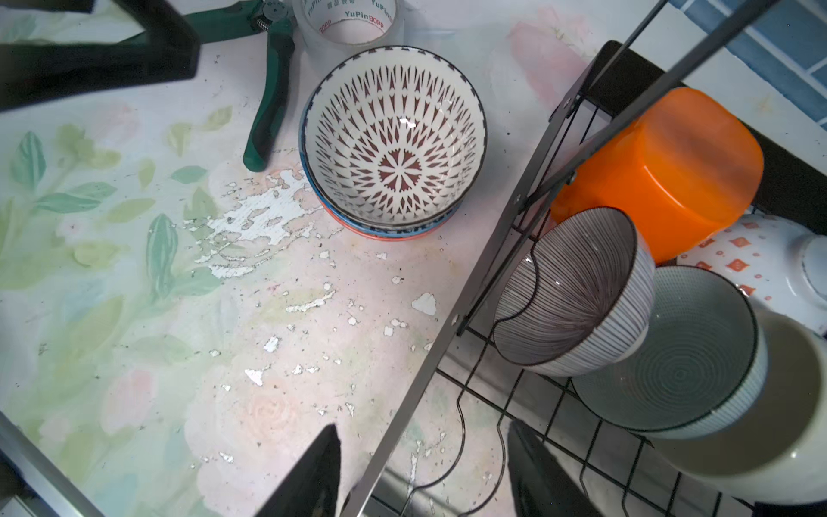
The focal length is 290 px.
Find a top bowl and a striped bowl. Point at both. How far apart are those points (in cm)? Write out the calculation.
Top bowl: pixel (394, 132), depth ~ 22.7 cm
Striped bowl: pixel (682, 390), depth ~ 16.6 cm
Gap across the image ~ 23.6 cm
Depth gap = 22.7 - 16.6 = 6.1 cm
Total distance = sqrt(gap across the image**2 + depth gap**2) = sqrt(23.6**2 + 6.1**2) = 24.4 cm
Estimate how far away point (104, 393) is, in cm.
21.1
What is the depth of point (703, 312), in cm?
17.9
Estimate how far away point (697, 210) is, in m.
0.177
